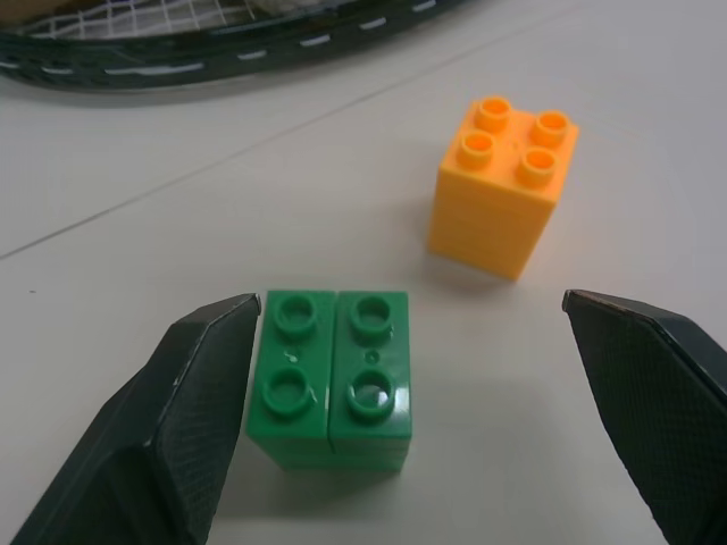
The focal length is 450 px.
1. Need depth of point [227, 432] from the camera. I need it in metres.
0.081 metres
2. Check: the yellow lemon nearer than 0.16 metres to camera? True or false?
no yellow lemon in this image
3. Depth of the green cube from the viewer? I need it in metres.
0.088 metres
4. Give me the depth of point [356, 318]. I need it in metres.
0.091 metres
